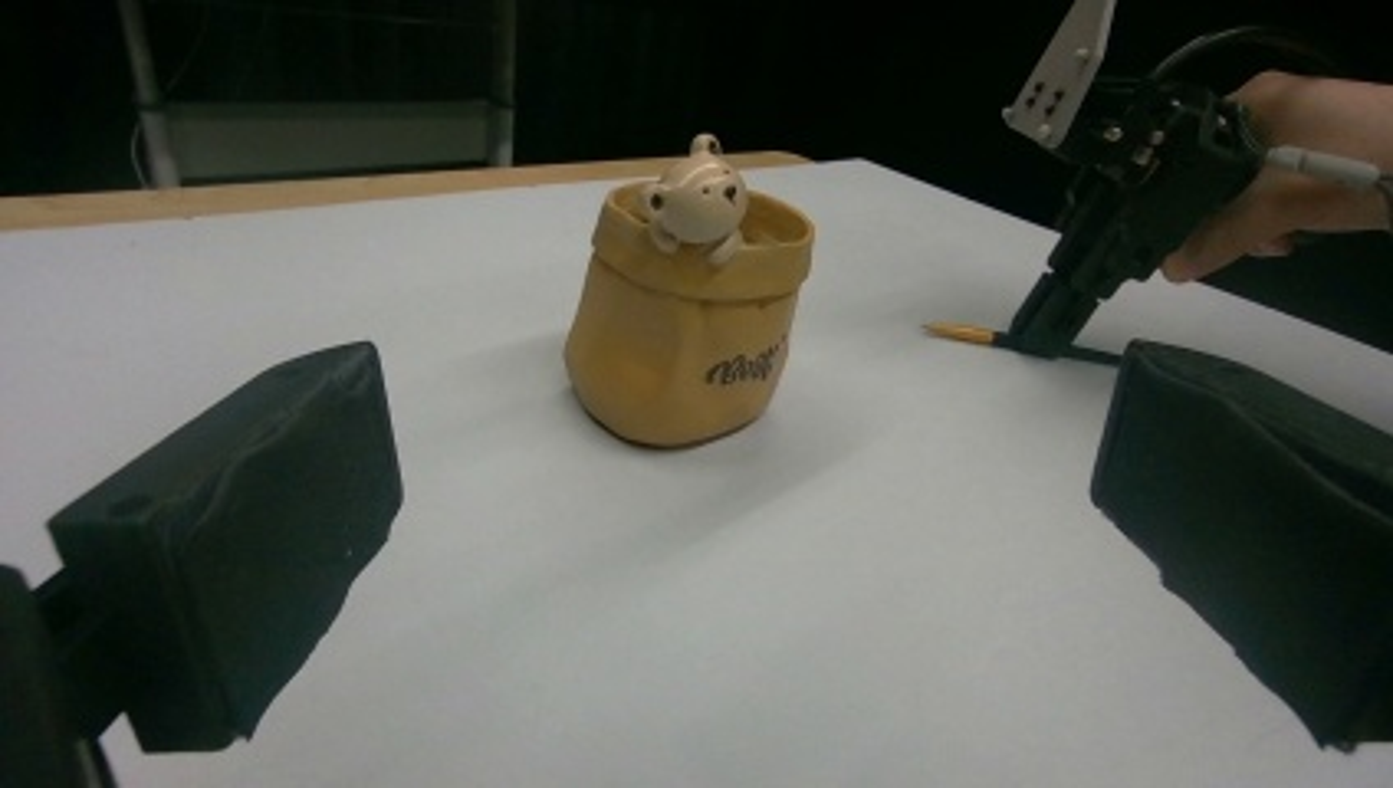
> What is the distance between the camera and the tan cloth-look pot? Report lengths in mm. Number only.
234
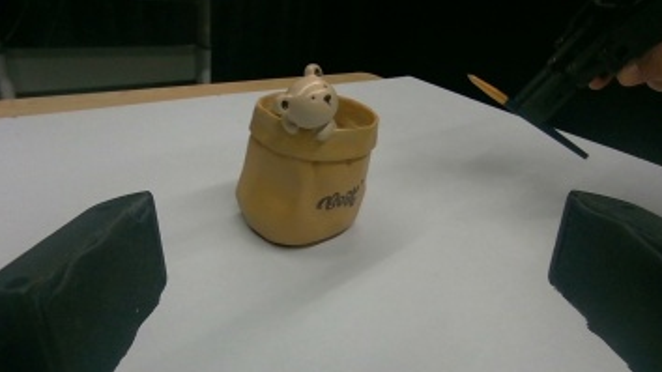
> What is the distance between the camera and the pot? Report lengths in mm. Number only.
230
